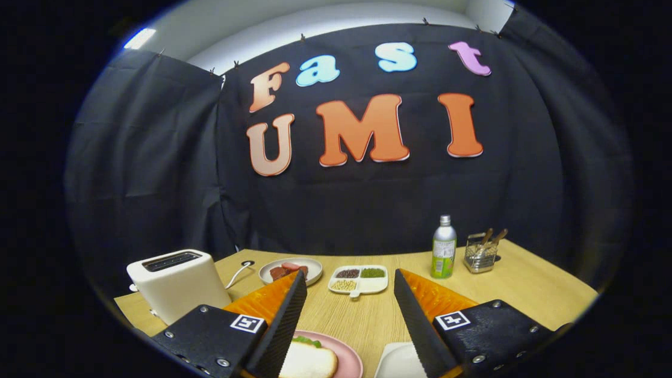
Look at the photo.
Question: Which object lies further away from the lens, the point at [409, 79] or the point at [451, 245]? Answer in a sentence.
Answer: I'd go with the point at [409, 79].

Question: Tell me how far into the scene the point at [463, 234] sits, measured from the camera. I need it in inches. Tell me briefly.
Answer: 26.1 in or so.

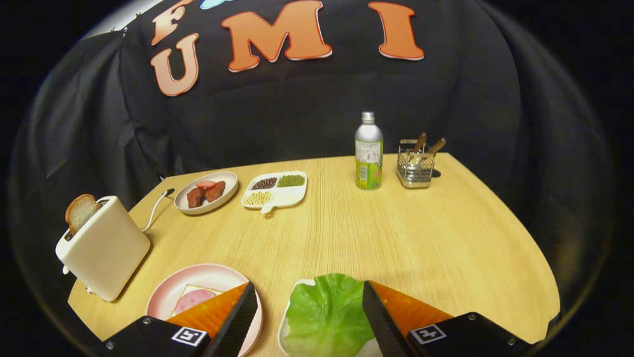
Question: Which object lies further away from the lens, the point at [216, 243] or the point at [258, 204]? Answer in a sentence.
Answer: I'd go with the point at [258, 204].

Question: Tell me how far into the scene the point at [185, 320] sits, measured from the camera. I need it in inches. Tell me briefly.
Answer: 2.7 in or so.

